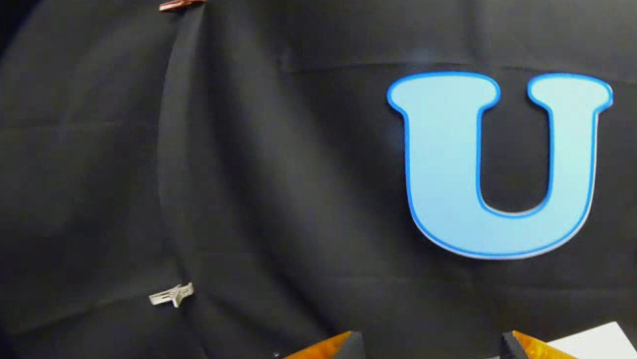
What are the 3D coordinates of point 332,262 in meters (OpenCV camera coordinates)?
(0.019, 0.154, 0.511)

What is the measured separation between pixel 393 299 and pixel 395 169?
24.0 centimetres

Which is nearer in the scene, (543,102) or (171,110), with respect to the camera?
(543,102)

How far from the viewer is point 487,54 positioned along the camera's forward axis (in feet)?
1.231

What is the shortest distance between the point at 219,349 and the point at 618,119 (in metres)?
0.929

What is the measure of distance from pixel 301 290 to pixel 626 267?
1.844ft

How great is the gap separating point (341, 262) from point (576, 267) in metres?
0.378

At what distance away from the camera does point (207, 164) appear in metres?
0.617

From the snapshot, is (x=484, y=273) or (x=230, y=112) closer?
(x=484, y=273)

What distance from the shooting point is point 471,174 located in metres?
0.406

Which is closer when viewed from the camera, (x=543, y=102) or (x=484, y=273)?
(x=543, y=102)

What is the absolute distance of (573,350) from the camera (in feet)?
0.345

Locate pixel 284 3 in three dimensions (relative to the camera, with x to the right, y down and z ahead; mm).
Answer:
(-102, -388, 537)

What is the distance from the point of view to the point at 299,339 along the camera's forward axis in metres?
0.568

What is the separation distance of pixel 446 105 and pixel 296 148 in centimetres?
25.4

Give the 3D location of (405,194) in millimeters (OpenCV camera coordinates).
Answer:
(130, 25, 460)

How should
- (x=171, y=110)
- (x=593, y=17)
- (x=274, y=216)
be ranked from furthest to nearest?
1. (x=171, y=110)
2. (x=274, y=216)
3. (x=593, y=17)

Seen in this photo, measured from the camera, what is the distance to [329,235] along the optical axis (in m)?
0.511

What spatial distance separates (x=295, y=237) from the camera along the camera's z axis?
53.9 cm

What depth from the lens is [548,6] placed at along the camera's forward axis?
0.312 meters

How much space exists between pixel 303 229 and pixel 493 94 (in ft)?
1.265

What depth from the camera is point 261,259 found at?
0.586m

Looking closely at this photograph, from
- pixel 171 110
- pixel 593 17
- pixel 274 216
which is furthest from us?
pixel 171 110
